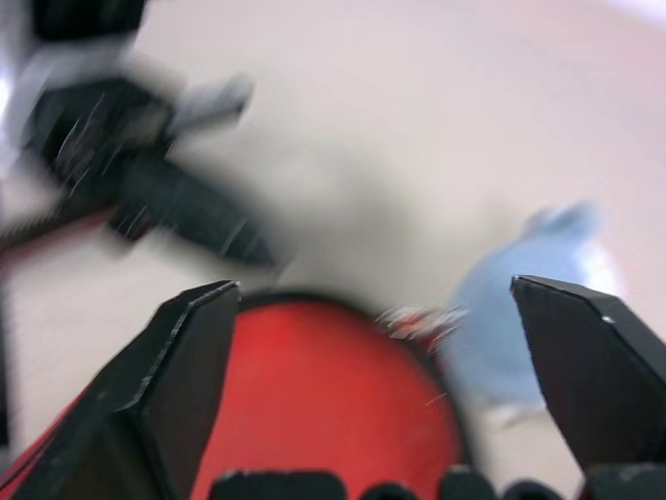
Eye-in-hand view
Find the depth of point [296, 460]. (Unit: inches)
7.5
Could you work out the distance between point [221, 238] and point [25, 331]? (Unit: inches)
6.7
Report the point-to-point distance between point [57, 74] and point [538, 295]. (Unit: inches)
6.6
